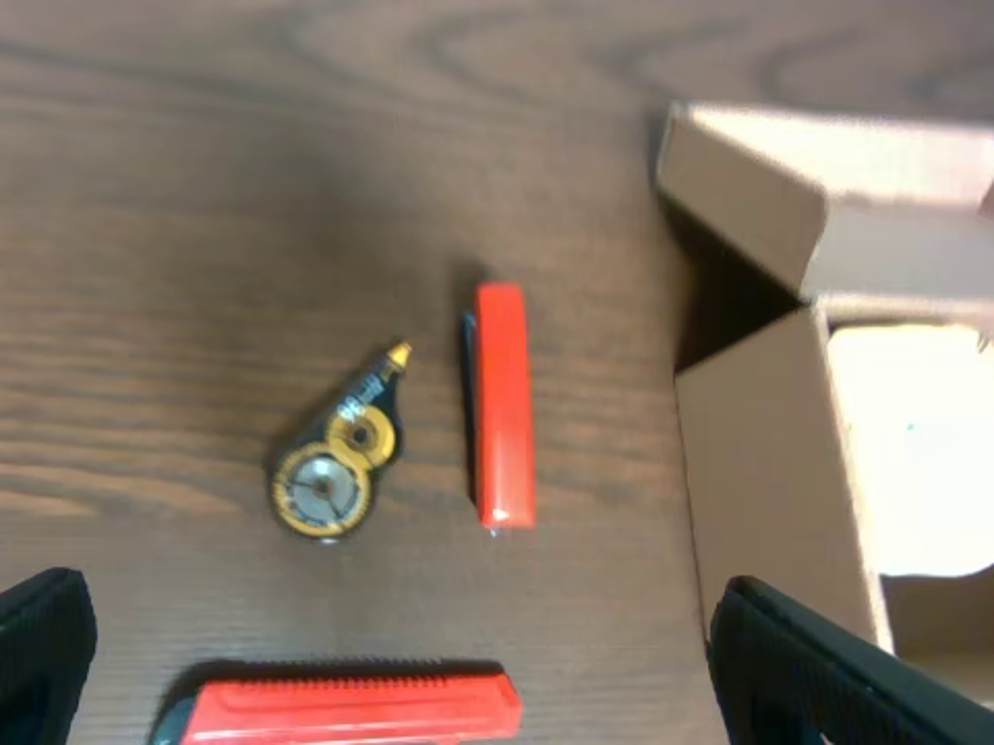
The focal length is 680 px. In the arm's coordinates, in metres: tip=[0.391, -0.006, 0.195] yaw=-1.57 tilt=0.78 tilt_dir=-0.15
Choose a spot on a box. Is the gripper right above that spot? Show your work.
Box: pixel (887, 214)
Spot straight below the gripper: (327, 595)
Offset right in the image ≈ 0.278 m
Offset up in the image ≈ 0.187 m
Image right, in the arm's axes = (cos(yaw), sin(yaw)) = (cos(-1.57), sin(-1.57)) = (0.001, -1.000)
Image up, in the arm's axes = (-sin(yaw), cos(yaw)) = (1.000, 0.001)
Move = offset right × image right + offset up × image up = 0.278 × (0.001, -1.000) + 0.187 × (1.000, 0.001) = (0.187, -0.278) m
Target = tip + move = (0.391, -0.006) + (0.187, -0.278) = (0.578, -0.284) m
Distance to move = √(0.187² + (-0.278)²) = 0.335 m
Lined up (within 0.02 m)? 0.335 ≥ 0.02, so no
